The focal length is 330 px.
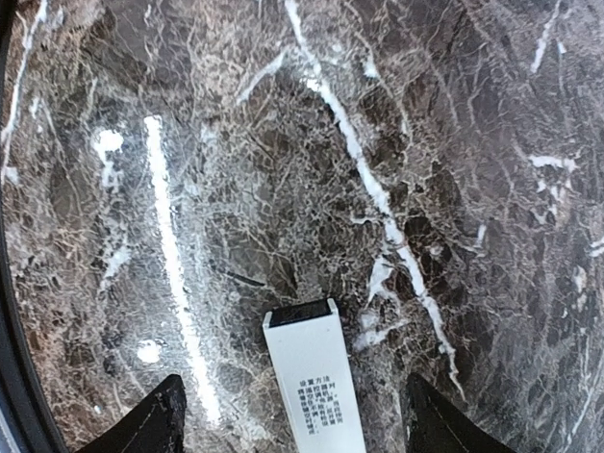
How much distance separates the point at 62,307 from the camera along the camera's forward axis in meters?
0.140

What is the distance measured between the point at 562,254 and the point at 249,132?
0.178m

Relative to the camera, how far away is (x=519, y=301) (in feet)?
0.474

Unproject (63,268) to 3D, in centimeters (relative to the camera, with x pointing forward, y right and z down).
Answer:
(14.0, -12.4, 2.2)

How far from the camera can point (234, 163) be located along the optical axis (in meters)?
0.141

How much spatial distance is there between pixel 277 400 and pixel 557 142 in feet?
0.667

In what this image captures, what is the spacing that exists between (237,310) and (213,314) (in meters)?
0.011

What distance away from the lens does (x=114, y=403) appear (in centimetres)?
14.1

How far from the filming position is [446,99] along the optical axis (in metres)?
0.143

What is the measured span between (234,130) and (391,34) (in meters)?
0.092

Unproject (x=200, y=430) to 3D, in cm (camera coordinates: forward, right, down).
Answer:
(14.2, -5.2, 10.5)

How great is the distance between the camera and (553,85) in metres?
0.144

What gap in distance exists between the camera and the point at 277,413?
143 mm

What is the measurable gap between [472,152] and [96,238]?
0.188 m

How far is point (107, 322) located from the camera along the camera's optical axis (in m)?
0.141

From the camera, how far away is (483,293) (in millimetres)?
144

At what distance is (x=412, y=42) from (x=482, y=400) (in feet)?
0.629

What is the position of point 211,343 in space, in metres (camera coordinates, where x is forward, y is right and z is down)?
(0.142, -0.042, 0.054)
